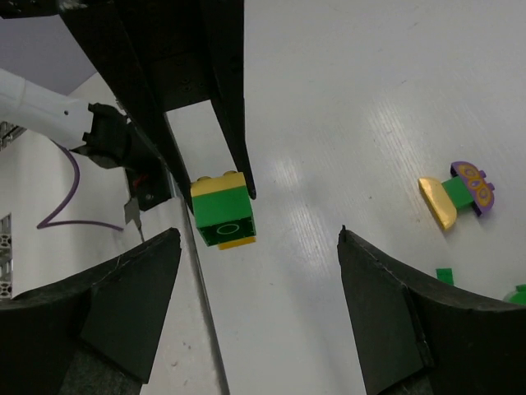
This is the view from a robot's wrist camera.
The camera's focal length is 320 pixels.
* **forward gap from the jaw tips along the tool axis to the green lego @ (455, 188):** 14.9 cm
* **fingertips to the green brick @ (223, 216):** 3.5 cm
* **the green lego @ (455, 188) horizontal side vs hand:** right
